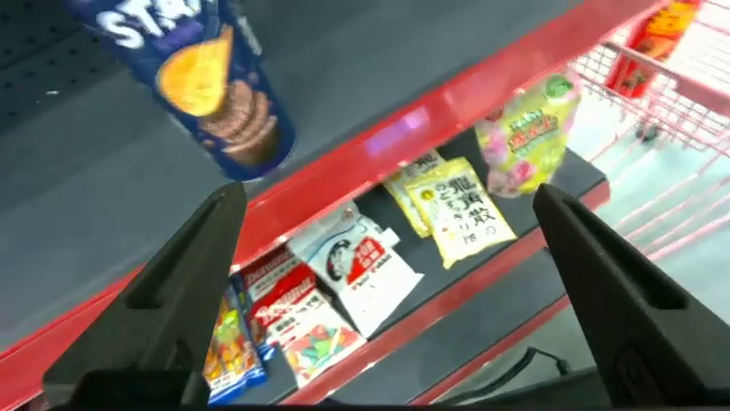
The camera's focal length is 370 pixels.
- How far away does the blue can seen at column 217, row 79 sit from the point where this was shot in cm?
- Looks like 20.0 cm.
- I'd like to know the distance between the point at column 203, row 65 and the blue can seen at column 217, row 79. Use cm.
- Just about 1.0 cm.
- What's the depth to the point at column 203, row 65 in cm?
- Its depth is about 19.2 cm.
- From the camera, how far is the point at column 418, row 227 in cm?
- The depth is 66.5 cm.
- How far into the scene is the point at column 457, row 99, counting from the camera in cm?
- It's roughly 28.1 cm from the lens.
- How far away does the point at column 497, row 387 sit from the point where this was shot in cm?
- Looks like 94.8 cm.
